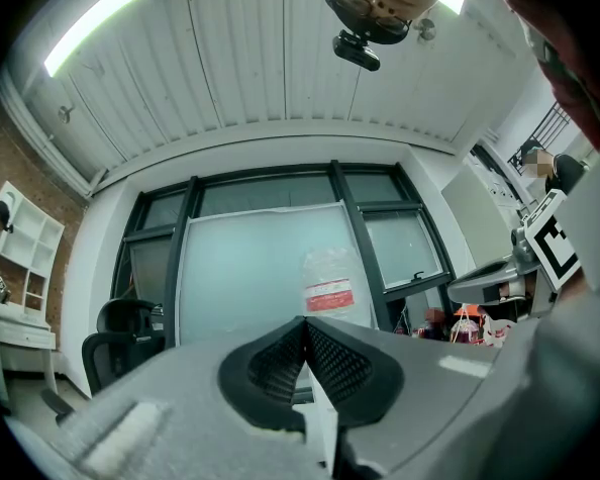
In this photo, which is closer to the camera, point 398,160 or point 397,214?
point 397,214

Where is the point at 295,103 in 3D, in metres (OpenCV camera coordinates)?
(-0.046, -1.382, 1.237)

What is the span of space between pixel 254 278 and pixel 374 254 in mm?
996

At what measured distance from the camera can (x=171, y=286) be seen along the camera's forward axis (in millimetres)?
998

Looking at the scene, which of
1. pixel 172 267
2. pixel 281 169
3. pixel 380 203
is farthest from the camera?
pixel 281 169

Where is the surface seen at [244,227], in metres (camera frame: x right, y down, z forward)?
(-0.504, -0.113, 1.343)

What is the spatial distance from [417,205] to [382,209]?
19.66 inches

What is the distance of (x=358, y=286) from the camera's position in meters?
0.546

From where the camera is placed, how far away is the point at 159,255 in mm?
1211

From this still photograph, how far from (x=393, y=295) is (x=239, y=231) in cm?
141.4

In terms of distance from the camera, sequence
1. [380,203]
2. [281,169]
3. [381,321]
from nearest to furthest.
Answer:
[381,321]
[380,203]
[281,169]

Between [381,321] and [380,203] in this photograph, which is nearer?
[381,321]

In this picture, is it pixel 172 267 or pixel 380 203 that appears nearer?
pixel 172 267

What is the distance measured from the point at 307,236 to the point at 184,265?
1.146 metres

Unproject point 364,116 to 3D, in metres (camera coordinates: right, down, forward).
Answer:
(0.733, -1.420, 1.391)

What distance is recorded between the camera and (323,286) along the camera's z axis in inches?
21.11

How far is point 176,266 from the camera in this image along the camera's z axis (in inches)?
43.12

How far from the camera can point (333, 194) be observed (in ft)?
5.464

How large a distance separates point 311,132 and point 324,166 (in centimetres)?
41.6

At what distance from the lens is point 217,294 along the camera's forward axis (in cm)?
108.8

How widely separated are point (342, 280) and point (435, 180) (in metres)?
1.697

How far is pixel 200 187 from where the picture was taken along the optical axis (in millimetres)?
1576

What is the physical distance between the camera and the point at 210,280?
1.128 metres
